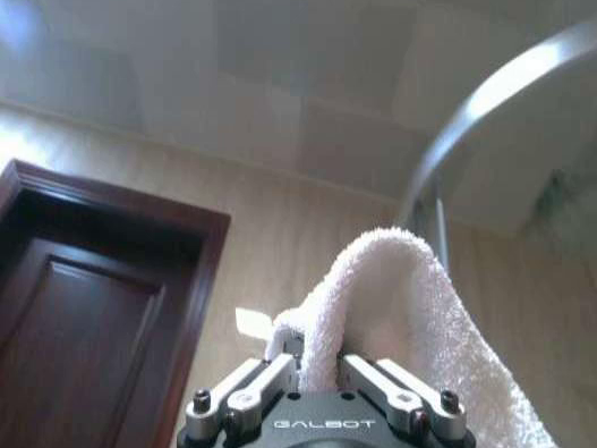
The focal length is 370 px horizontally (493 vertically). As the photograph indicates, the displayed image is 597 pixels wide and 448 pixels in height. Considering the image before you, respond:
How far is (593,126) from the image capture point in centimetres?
112.4

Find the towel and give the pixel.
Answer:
(404, 293)

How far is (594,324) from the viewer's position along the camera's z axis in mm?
1303

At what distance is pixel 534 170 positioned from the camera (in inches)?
49.16

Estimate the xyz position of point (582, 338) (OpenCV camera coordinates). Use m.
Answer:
(0.985, 0.298, 1.272)

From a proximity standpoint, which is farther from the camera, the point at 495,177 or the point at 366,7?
the point at 495,177

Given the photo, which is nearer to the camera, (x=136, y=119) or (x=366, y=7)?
(x=366, y=7)

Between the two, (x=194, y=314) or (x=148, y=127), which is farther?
(x=148, y=127)

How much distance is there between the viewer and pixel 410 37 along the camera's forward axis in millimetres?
1069

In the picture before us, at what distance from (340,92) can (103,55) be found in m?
0.830

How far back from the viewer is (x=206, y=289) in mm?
1190

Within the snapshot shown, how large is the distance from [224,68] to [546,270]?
1.306 metres

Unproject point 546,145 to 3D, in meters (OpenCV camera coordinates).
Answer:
(0.798, -0.188, 1.188)

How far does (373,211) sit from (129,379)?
0.960 meters

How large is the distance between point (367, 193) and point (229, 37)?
66.7 centimetres

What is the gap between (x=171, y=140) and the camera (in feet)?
4.781

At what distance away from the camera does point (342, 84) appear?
3.910 ft

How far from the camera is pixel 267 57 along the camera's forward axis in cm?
118.0
